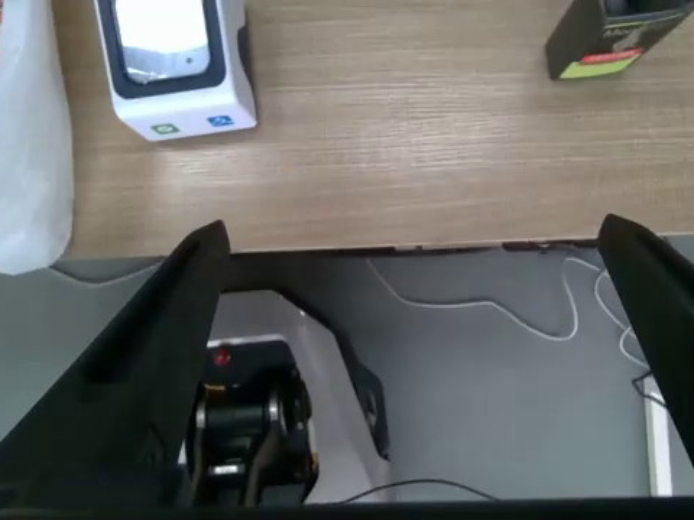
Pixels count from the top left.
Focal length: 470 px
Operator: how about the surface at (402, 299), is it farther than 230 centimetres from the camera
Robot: no
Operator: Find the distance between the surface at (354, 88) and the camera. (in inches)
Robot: About 15.6 inches from the camera.
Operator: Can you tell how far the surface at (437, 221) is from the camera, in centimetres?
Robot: I'd estimate 39.0 centimetres.
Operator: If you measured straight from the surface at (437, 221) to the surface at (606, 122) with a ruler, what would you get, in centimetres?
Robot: I get 16.6 centimetres.
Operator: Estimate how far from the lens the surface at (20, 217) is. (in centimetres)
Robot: Maybe 37.7 centimetres.
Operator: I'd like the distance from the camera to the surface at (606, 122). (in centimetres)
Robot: It's 38.5 centimetres away.
